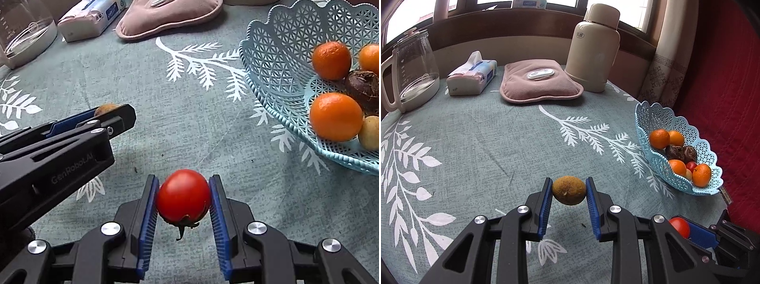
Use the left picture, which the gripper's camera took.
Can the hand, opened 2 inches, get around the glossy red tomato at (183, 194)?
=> yes
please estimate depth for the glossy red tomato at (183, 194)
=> 10.3 centimetres
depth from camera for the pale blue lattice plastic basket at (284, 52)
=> 22.0 centimetres
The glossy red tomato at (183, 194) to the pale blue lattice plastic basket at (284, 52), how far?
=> 18.4 centimetres
